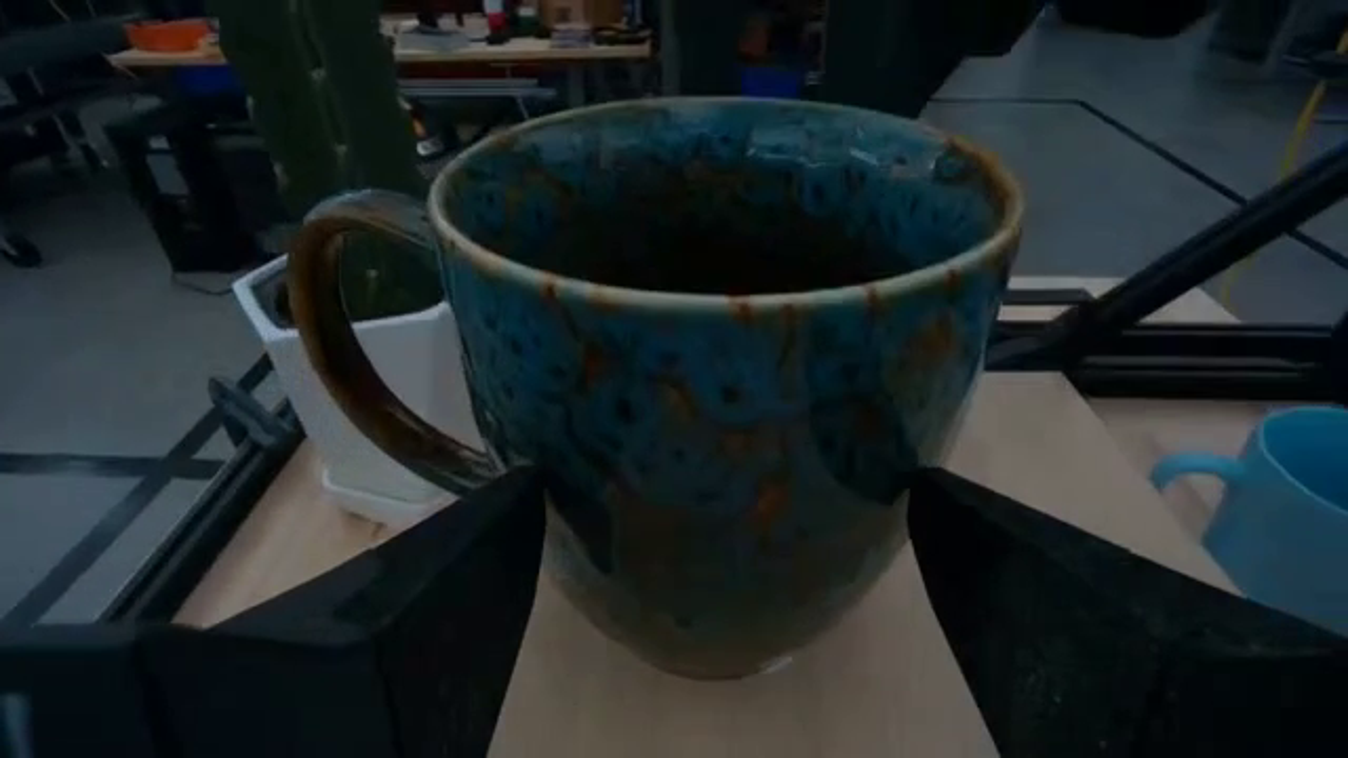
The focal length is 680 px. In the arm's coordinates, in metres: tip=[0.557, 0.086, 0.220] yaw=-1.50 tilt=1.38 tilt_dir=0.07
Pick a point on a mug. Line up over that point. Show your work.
Mug: at (727, 380)
Where the gripper would land: (738, 626)
Offset right in the picture ~ -0.004 m
Offset up in the picture ~ -0.012 m, ignoring height (the point only appears above the landing spot because of the viewpoint)
Picture right, in the arm's axes = (cos(yaw), sin(yaw)) = (cos(-1.50), sin(-1.50)) = (0.071, -0.997)
Picture up, in the arm's axes = (-sin(yaw), cos(yaw)) = (0.997, 0.071)
Move = offset right * picture right + offset up * picture up = -0.004 * (0.071, -0.997) + (-0.012) * (0.997, 0.071) = (-0.012, 0.003) m
Target = tip + move = (0.557, 0.086) + (-0.012, 0.003) = (0.545, 0.089) m
Distance to move = sqrt((-0.012)**2 + 0.003**2) = 0.012 m
Lined up before the move (within 0.02 m)? 0.012 < 0.02, so yes
